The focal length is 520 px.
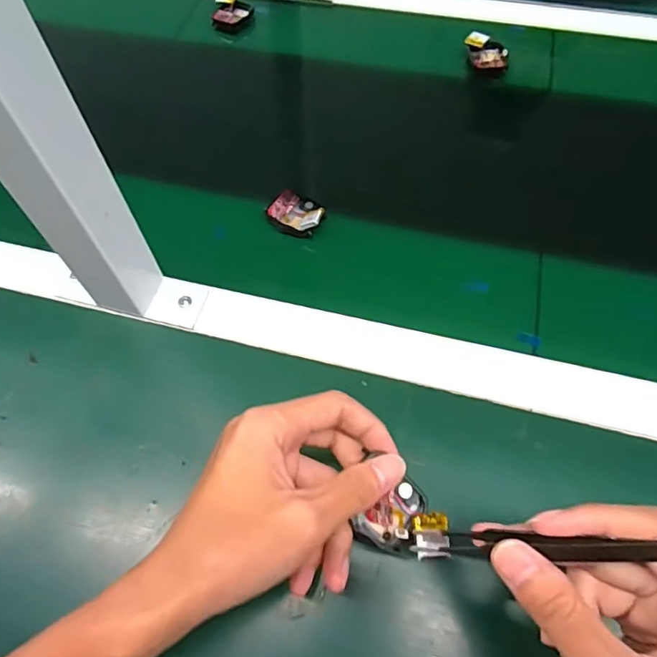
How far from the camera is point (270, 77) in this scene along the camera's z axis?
2.238ft

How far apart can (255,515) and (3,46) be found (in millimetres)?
232

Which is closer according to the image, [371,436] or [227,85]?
[371,436]

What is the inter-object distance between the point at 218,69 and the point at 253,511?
0.572 meters

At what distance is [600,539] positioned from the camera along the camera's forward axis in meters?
0.225

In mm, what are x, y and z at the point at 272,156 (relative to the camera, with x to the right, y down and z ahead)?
(-85, -260, 765)

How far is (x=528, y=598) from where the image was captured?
221 mm

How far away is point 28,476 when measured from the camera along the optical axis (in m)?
0.342

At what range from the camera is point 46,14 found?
1.490 ft

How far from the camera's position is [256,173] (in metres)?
0.767

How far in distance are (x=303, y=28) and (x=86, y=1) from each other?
0.244 m

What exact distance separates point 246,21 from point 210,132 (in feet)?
0.491

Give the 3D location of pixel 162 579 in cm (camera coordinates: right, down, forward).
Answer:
(-7.3, 10.9, 22.7)

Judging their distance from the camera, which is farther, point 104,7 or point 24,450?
point 104,7

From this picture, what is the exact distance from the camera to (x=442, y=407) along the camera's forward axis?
360mm

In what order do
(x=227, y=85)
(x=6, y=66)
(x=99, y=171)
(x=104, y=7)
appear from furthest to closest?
(x=227, y=85) → (x=104, y=7) → (x=99, y=171) → (x=6, y=66)

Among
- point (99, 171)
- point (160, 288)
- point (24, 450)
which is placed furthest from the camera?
point (160, 288)

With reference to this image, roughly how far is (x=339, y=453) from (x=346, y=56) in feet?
1.673

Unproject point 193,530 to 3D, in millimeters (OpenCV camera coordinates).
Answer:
(-61, 91, 235)

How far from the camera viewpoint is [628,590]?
236mm

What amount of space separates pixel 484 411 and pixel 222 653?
0.727 feet

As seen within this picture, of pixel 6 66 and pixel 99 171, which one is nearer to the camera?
pixel 6 66

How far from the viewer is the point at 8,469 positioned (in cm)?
34.1
